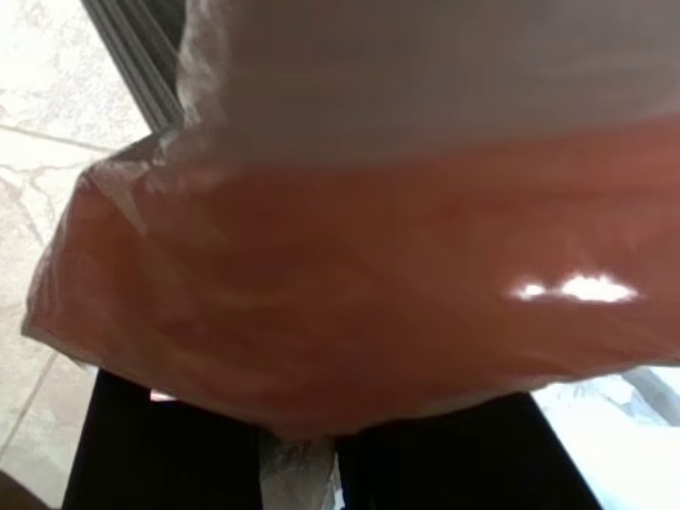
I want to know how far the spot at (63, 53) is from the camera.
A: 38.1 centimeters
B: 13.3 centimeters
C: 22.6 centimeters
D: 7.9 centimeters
A: 38.1 centimeters
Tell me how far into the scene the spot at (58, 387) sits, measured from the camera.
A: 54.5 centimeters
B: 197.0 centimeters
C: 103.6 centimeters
A: 54.5 centimeters
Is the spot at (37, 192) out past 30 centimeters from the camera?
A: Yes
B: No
A: Yes
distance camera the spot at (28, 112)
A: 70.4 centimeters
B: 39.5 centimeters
B: 39.5 centimeters
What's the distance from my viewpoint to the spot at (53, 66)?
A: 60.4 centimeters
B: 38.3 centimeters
B: 38.3 centimeters
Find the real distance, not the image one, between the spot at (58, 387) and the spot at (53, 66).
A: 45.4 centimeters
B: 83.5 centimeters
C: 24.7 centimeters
C: 24.7 centimeters
